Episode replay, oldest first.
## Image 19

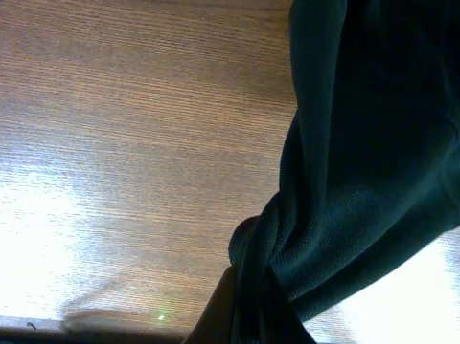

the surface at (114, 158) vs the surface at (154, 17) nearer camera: the surface at (154, 17)
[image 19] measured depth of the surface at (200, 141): 25.2 centimetres
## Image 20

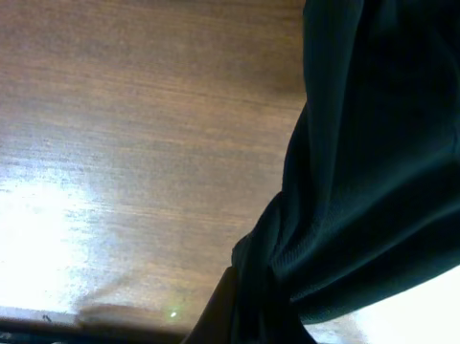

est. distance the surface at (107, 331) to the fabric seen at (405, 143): 33.4 centimetres
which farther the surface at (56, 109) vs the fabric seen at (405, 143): the surface at (56, 109)
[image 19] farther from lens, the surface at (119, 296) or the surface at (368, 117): the surface at (119, 296)
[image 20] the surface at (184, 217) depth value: 27.8 centimetres
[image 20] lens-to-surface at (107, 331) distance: 32.9 centimetres
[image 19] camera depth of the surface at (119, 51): 23.3 centimetres
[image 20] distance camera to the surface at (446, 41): 20.8 centimetres
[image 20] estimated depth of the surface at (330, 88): 20.8 centimetres
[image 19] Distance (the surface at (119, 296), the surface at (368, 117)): 27.5 centimetres
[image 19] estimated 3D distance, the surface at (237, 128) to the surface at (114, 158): 10.4 centimetres
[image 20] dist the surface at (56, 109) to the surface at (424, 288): 36.4 centimetres
